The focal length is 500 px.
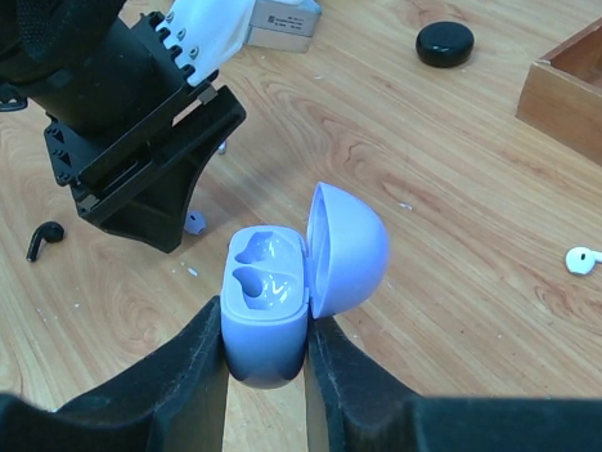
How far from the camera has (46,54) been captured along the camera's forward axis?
0.20 m

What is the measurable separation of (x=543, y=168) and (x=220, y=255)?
23.6cm

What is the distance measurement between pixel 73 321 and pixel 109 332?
0.03 meters

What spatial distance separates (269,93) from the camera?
0.44 m

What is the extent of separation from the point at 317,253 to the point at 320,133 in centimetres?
29.7

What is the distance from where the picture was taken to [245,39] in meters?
0.24

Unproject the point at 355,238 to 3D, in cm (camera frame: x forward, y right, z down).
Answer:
(10.9, 1.2, 0.3)

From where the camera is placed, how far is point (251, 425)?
0.866 ft

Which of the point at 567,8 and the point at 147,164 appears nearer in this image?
the point at 147,164

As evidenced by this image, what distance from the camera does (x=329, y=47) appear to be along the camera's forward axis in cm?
47.8

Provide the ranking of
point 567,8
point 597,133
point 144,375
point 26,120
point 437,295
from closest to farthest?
point 144,375
point 437,295
point 597,133
point 26,120
point 567,8

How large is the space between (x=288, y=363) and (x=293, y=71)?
0.39 meters

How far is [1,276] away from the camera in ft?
1.12

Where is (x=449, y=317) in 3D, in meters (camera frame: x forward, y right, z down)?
(0.294, 0.087, 0.054)

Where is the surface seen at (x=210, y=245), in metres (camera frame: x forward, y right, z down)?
(0.343, -0.062, 0.013)

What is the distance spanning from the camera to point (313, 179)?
14.68 inches

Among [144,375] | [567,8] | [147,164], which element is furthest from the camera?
[567,8]

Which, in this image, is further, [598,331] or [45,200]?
[45,200]

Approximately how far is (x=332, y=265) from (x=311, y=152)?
29.2cm

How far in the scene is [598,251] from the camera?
313 millimetres

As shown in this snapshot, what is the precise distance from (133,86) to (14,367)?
19.0 centimetres

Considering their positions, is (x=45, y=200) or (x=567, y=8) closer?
(x=45, y=200)

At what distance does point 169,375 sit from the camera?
0.09 meters
